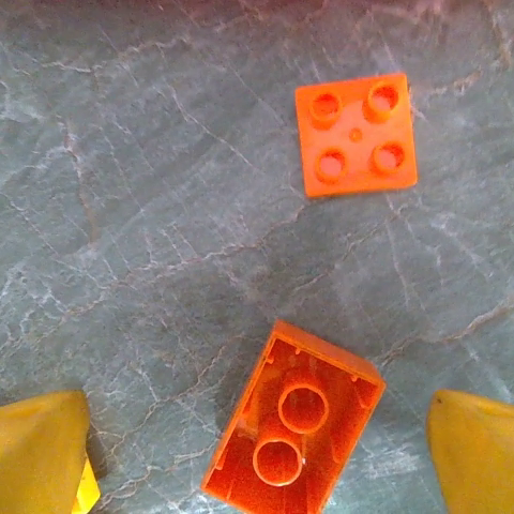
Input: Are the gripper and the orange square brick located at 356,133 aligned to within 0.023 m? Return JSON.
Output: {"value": false}
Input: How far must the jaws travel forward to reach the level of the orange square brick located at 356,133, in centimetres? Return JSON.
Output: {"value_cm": 5.3}
